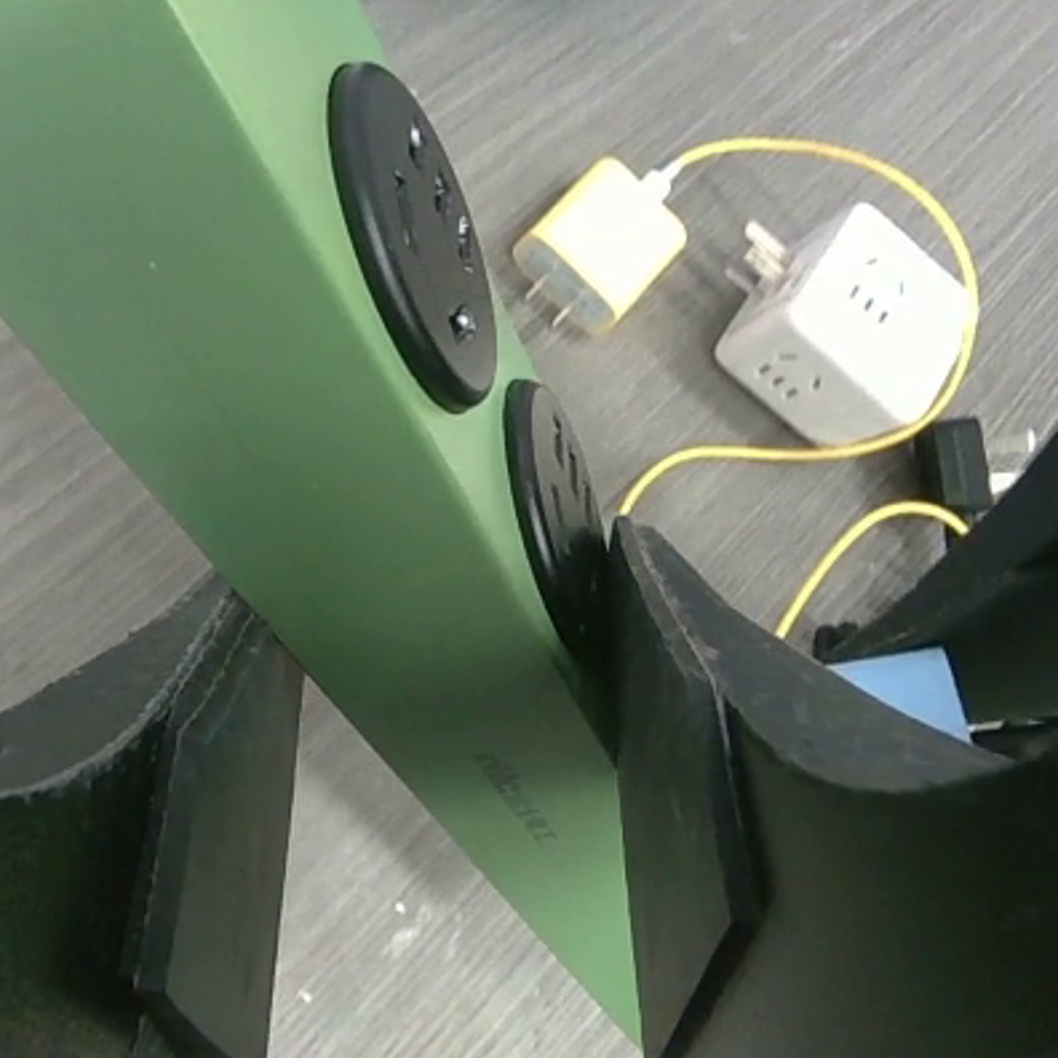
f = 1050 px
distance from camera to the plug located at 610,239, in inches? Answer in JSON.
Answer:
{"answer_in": 13.7}
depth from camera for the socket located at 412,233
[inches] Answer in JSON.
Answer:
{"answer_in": 3.8}
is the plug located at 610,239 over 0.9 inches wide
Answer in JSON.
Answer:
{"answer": true}
